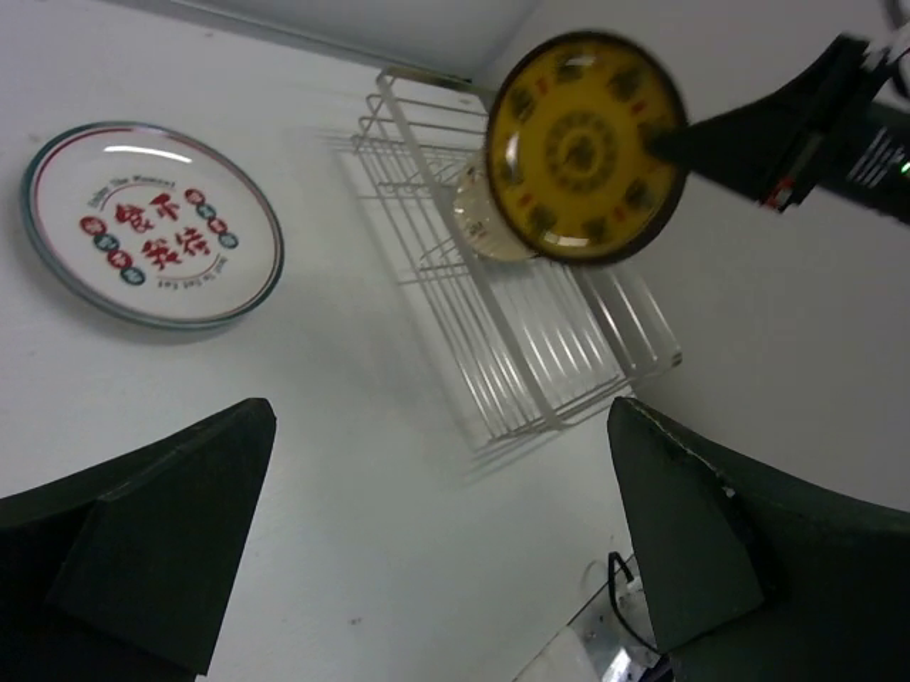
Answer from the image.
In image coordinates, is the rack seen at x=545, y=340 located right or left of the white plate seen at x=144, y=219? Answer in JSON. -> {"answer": "right"}
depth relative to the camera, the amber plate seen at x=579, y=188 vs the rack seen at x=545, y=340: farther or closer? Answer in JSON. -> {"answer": "closer"}
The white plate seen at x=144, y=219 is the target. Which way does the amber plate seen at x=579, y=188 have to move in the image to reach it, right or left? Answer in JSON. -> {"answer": "left"}
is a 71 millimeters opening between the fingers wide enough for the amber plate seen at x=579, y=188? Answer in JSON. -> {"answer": false}
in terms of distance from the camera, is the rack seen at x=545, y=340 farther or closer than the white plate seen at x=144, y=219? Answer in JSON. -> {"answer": "farther"}
